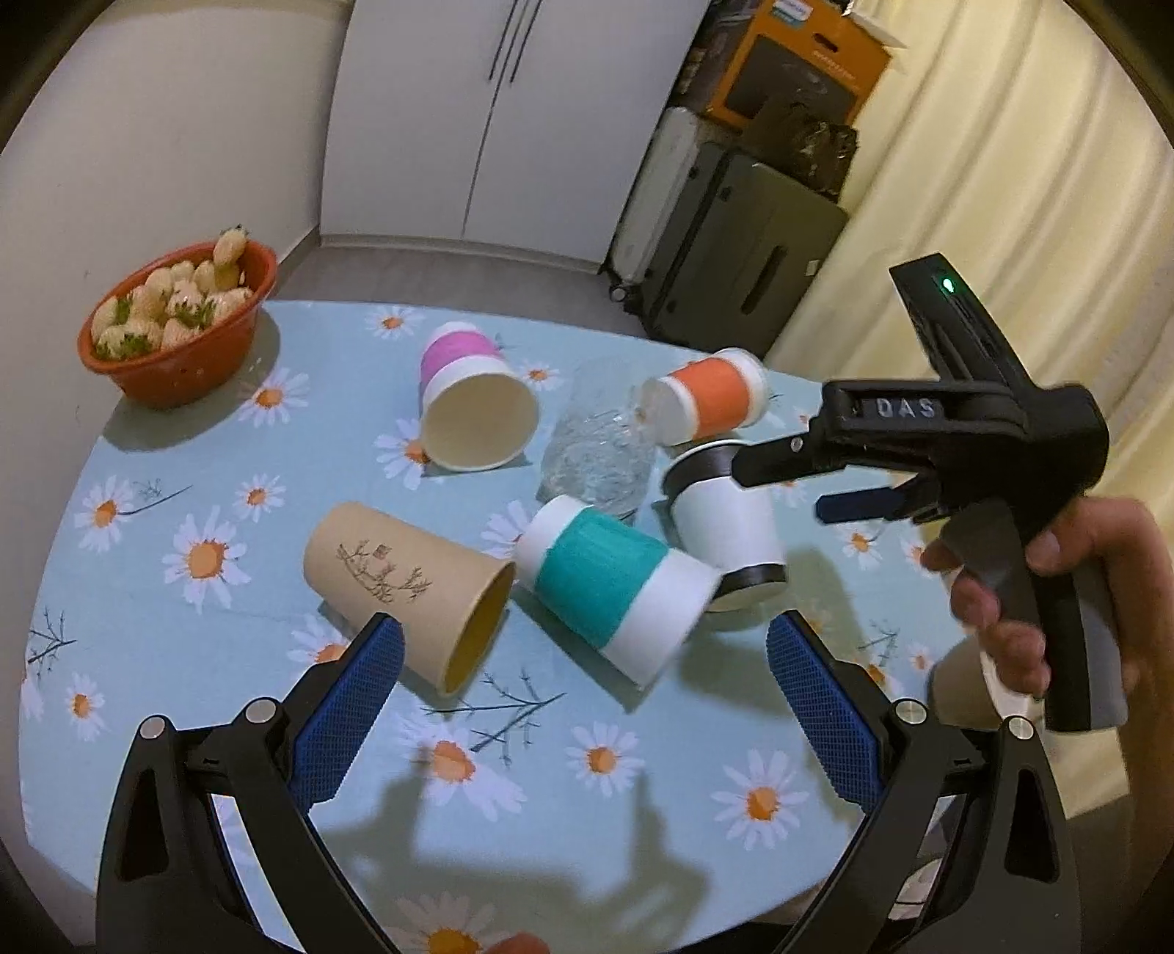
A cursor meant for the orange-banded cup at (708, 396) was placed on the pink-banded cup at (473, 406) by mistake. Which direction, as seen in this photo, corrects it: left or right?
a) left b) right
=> b) right
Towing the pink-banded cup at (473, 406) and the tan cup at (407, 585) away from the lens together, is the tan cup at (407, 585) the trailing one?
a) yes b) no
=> a) yes
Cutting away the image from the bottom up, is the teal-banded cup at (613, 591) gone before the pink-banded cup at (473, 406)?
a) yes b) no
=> a) yes
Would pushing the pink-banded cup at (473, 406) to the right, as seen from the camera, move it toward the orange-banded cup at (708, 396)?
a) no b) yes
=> b) yes
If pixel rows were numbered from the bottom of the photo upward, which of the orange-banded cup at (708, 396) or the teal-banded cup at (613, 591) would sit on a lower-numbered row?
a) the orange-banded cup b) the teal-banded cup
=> b) the teal-banded cup
